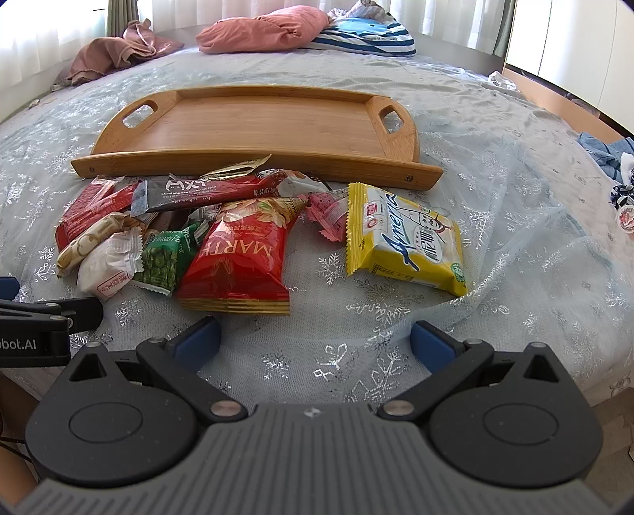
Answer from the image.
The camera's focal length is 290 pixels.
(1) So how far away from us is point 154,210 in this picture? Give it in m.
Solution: 0.153 meters.
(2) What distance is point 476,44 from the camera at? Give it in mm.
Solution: 1198 millimeters.
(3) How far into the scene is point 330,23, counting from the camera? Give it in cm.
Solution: 107.8 centimeters.
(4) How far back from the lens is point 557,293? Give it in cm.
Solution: 15.6 centimeters.
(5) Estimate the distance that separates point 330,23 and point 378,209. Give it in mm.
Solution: 1382 millimeters.
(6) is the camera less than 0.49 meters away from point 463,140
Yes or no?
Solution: Yes.
